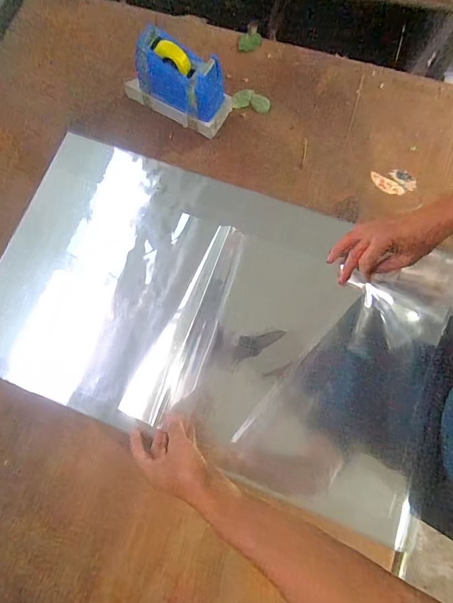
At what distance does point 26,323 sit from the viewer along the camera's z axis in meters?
0.55

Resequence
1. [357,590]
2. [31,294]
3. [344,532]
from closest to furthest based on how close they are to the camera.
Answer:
[357,590] → [344,532] → [31,294]

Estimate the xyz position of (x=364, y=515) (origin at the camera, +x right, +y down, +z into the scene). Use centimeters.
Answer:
(23.3, 36.0, 62.1)

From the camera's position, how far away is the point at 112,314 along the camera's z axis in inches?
21.39

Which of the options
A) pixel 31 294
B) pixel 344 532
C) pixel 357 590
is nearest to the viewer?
pixel 357 590

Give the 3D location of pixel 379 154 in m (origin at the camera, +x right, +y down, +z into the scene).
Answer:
(0.257, -0.251, 0.583)

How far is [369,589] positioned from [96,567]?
37.2 centimetres

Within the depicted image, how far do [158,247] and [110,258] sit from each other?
8.0 centimetres

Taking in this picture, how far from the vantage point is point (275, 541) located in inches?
13.76

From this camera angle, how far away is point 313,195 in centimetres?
57.3

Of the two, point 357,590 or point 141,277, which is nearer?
point 357,590

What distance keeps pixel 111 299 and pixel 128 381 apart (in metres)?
0.13

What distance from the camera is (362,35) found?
0.81 meters

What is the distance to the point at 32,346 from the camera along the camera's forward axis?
21.35 inches

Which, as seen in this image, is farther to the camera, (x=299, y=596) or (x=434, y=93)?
(x=434, y=93)

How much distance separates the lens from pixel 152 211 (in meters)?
0.57

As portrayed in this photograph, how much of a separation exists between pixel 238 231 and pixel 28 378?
396 mm

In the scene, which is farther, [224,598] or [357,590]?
[224,598]

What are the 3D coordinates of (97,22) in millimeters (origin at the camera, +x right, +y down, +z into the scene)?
(-246, -533, 630)

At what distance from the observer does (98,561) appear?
19.46 inches

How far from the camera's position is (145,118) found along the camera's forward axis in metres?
0.58

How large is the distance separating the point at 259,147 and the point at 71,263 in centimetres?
37.0

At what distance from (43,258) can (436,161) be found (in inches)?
26.07
